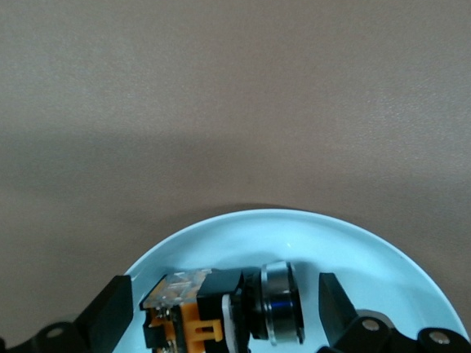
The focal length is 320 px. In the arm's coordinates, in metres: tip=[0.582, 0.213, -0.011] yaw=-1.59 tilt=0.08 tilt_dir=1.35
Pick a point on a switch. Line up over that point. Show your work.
Switch: at (220, 312)
Going straight down, the gripper lands at: (227, 280)
Offset right in the picture ≈ 0.003 m
Offset up in the picture ≈ 0.004 m
Picture right, in the arm's axes = (cos(yaw), sin(yaw)) = (cos(-1.59), sin(-1.59)) = (-0.019, -1.000)
Picture up, in the arm's axes = (-sin(yaw), cos(yaw)) = (1.000, -0.019)
Move = offset right × picture right + offset up × picture up = 0.003 × (-0.019, -1.000) + 0.004 × (1.000, -0.019) = (0.004, -0.003) m
Goal = tip + move = (0.582, 0.213) + (0.004, -0.003) = (0.586, 0.210) m
Distance to move = √(0.004² + (-0.003)²) = 0.005 m
Lined up already (within 0.02 m)? 0.005 < 0.02, so yes
